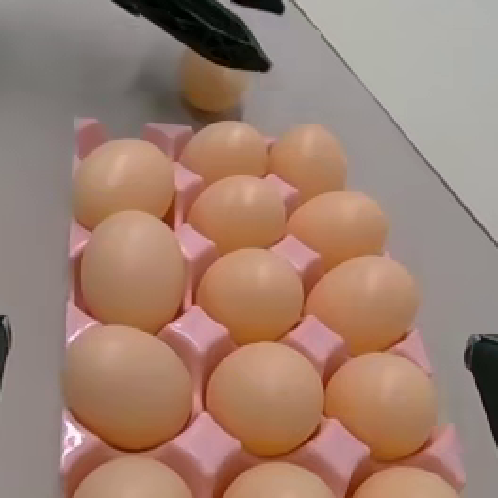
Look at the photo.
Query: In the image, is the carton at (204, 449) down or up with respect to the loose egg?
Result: down
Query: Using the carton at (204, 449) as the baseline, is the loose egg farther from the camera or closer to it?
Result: farther
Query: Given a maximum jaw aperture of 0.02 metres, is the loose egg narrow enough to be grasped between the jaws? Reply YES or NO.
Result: NO
